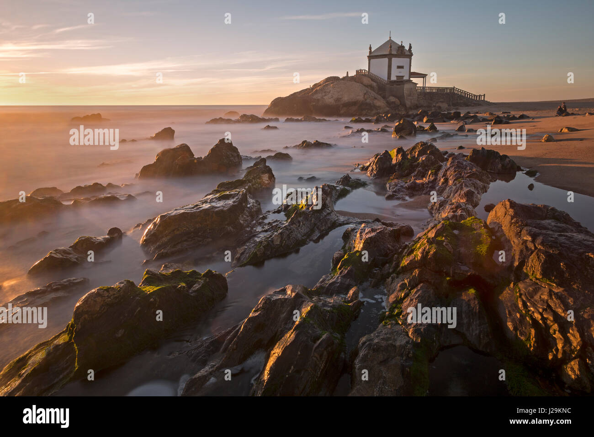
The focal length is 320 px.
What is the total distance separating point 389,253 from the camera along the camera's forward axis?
9.11 meters

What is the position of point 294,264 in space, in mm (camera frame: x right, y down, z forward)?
(-65, 1472, 10188)

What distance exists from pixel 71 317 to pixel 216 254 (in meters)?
4.34

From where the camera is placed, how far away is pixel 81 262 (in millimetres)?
10570

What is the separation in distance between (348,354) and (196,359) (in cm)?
298

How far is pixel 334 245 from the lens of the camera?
1120cm

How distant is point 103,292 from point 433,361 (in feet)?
22.0

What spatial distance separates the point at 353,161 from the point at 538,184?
1420 cm

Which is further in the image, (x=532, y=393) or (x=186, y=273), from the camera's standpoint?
(x=186, y=273)

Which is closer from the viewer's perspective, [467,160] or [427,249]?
[427,249]

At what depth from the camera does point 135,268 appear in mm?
10539

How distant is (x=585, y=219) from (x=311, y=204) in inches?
365

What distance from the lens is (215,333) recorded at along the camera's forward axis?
7.19 metres

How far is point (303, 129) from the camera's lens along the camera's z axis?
5881cm

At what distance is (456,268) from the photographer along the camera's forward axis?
707cm

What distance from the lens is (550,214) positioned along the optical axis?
7805 mm

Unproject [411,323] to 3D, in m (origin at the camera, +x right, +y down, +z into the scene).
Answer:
(2.27, 2.07, 6.34)

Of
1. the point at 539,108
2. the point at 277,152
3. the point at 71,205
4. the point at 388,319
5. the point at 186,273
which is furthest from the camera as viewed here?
the point at 539,108

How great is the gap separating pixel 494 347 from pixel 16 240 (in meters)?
16.9

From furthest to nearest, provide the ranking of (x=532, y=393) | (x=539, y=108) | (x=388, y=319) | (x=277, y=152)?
1. (x=539, y=108)
2. (x=277, y=152)
3. (x=388, y=319)
4. (x=532, y=393)

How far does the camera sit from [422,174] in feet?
58.4

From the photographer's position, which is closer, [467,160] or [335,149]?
[467,160]

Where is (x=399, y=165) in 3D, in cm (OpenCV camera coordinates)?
(635, -328, 1995)
